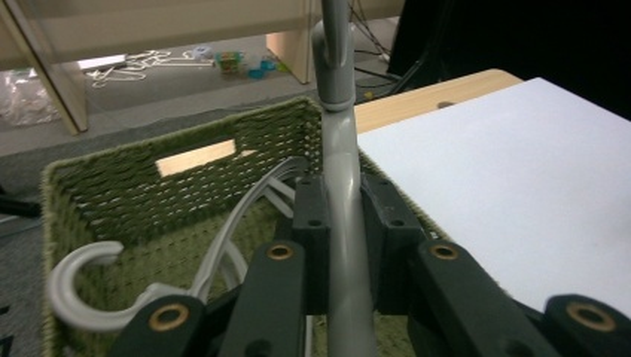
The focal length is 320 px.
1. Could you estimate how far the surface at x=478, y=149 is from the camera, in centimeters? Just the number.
50.2
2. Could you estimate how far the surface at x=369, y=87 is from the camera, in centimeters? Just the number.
182.4
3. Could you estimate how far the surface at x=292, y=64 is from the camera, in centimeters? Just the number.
186.3
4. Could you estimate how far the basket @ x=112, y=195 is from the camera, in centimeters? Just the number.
30.6
